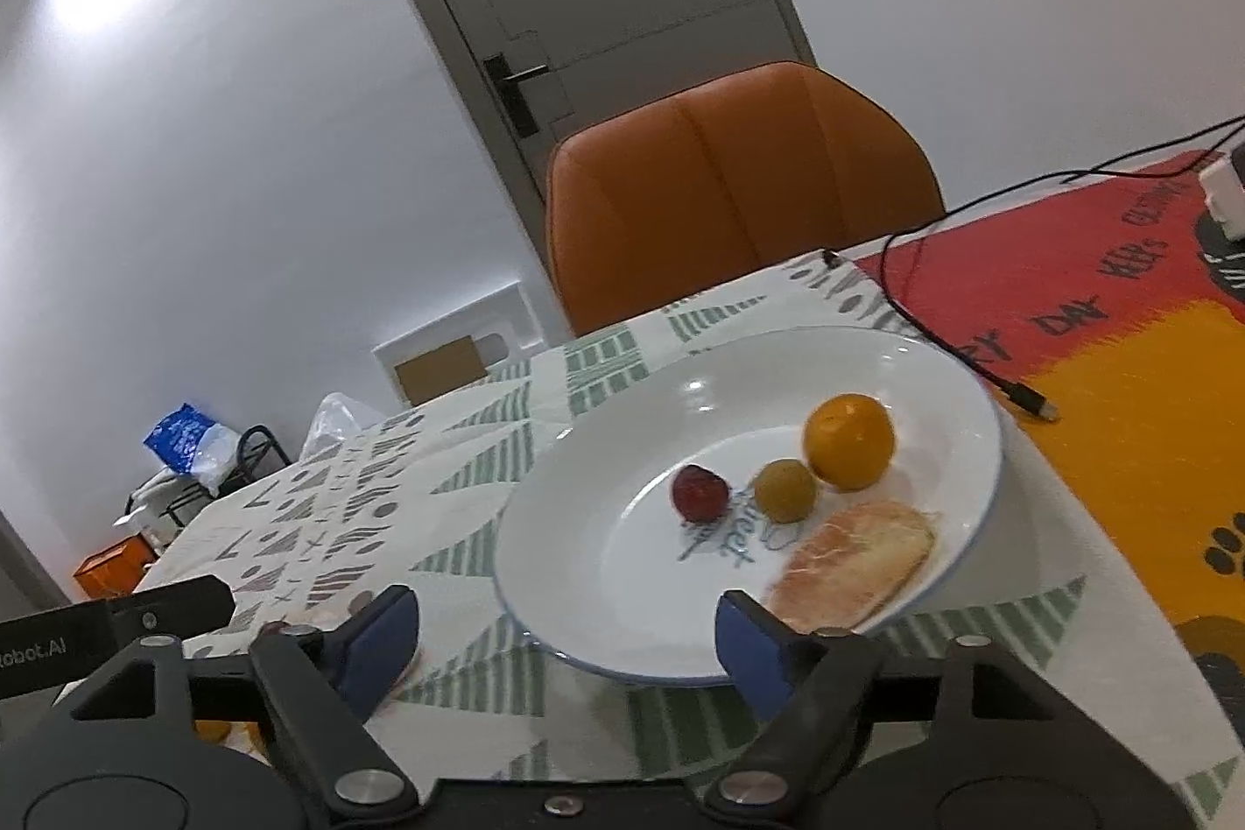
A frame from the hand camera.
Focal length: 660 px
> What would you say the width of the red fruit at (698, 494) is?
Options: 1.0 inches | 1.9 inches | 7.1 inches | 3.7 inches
1.0 inches
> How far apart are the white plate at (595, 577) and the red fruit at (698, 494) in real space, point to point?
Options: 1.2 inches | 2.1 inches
2.1 inches
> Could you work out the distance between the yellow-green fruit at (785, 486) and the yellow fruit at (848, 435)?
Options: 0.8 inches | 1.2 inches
1.2 inches
